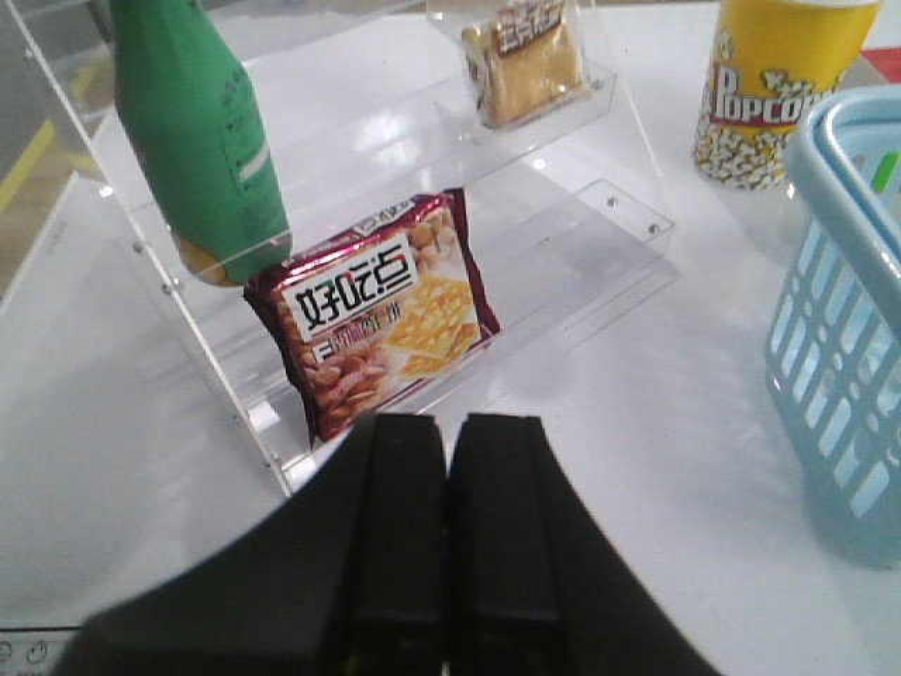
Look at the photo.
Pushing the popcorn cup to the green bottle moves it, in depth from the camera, closer
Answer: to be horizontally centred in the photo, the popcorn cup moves left.
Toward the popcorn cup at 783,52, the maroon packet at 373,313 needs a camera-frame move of 0.286 meters to the right, 0.188 meters up and 0.094 meters forward.
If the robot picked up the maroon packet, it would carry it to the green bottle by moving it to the left in the frame.
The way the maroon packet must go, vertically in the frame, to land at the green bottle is up.
